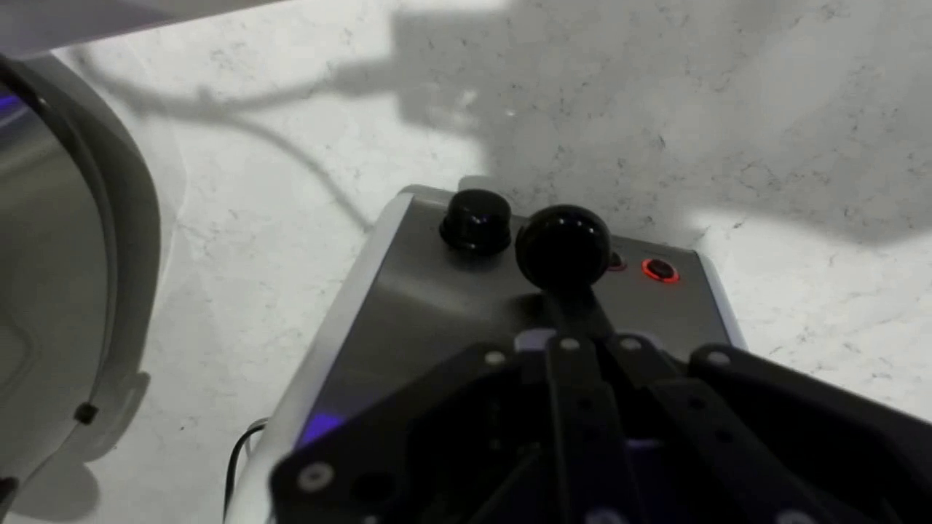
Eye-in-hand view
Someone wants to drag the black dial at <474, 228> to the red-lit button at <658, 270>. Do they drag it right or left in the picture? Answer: right
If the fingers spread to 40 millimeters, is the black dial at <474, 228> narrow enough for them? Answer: yes
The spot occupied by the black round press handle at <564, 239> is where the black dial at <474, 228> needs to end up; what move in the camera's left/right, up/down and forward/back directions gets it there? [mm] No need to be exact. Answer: right: 30; down: 6; back: 30
